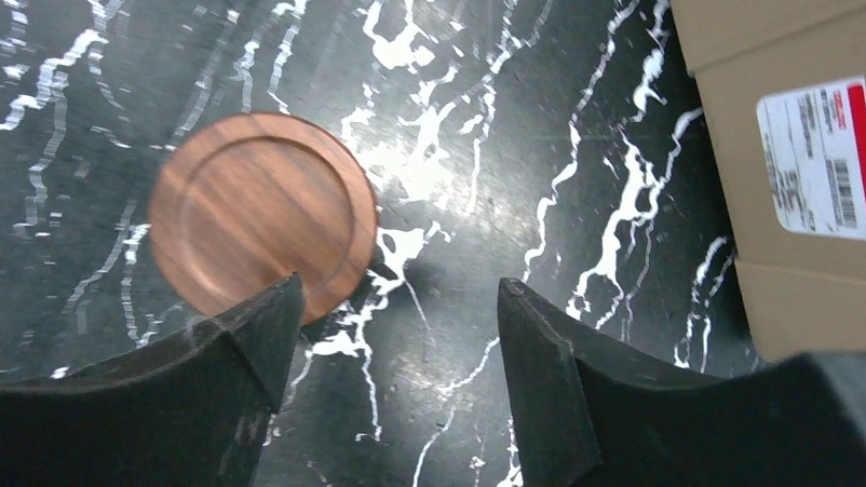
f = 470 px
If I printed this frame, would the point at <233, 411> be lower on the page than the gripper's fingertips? yes
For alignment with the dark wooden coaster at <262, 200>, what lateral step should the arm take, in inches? left by 2.2 in
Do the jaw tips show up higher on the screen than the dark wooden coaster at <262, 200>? no
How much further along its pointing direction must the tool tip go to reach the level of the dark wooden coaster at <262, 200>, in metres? 0.050 m
